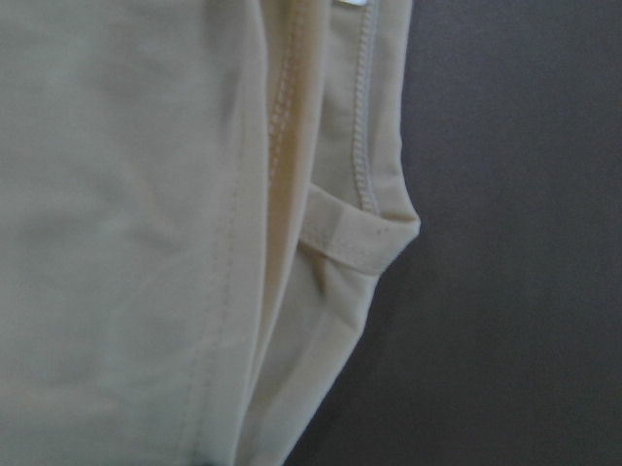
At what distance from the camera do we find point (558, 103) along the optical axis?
6.33 inches

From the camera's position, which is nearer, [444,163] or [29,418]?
[29,418]

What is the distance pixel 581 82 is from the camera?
16.2 cm

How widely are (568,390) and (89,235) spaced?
16.9 cm

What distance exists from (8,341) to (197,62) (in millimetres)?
99

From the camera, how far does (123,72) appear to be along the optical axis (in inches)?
5.30

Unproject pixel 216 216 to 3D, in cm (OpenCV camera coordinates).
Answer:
(-2.9, -0.4, 13.8)

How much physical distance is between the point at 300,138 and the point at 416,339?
0.077m

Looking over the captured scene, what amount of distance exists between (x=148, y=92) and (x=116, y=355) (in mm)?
79

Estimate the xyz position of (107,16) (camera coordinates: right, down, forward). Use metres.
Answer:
(-0.061, -0.064, 0.134)

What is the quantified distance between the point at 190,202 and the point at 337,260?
1.92 inches

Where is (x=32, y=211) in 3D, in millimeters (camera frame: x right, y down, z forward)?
(-81, -6, 130)

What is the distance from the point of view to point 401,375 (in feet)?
0.498

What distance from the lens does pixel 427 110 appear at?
6.03 inches

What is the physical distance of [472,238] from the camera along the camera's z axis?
15.6 centimetres

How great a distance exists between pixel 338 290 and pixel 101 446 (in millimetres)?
84

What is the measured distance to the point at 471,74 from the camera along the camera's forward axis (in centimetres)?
15.6

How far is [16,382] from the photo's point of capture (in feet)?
0.419

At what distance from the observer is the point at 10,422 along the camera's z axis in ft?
0.415

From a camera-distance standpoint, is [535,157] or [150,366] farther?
[535,157]

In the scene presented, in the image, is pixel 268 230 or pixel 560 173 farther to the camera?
pixel 560 173
